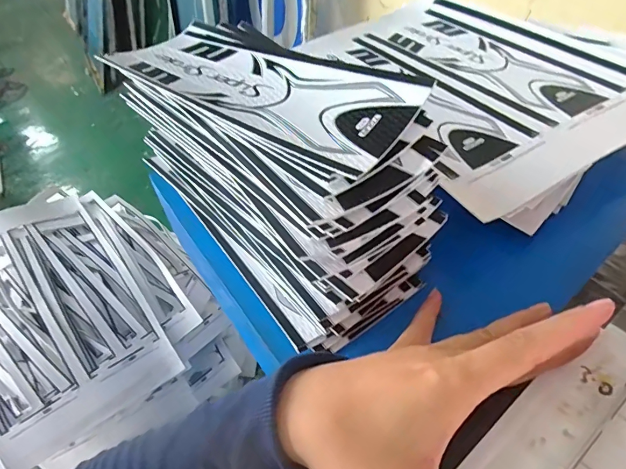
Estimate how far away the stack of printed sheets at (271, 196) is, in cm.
34.7
